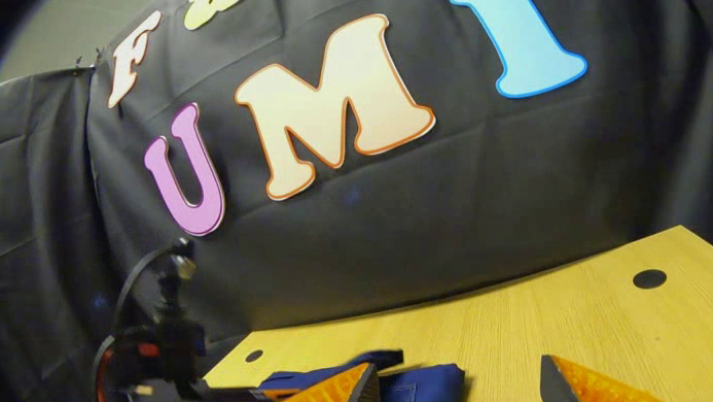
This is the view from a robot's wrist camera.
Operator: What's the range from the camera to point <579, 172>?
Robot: 0.475 m
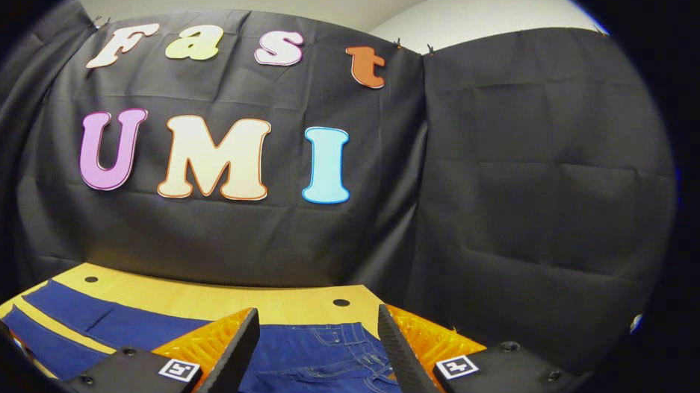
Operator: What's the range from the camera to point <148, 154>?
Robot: 0.555 m
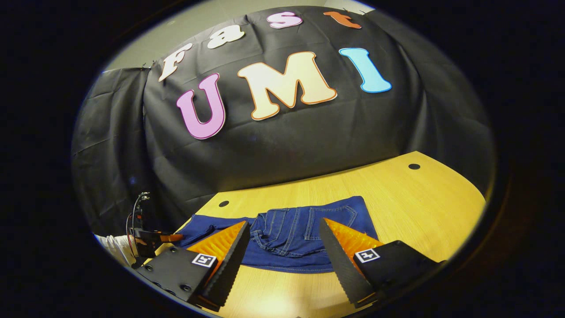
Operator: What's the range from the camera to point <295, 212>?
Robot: 0.341 m
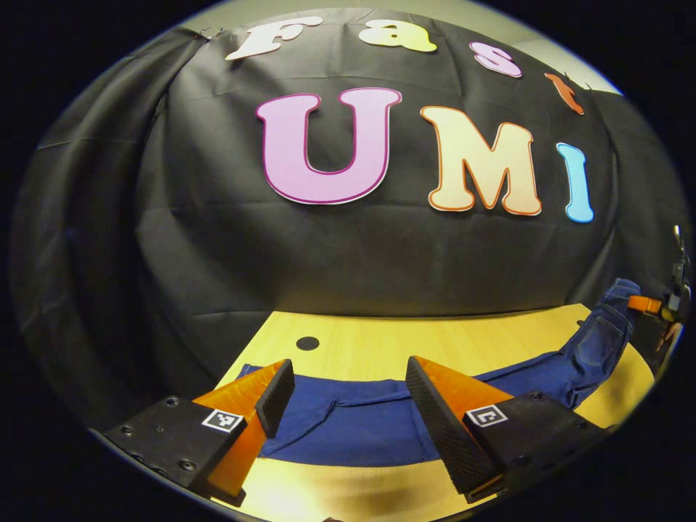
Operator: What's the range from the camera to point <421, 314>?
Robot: 0.597 m
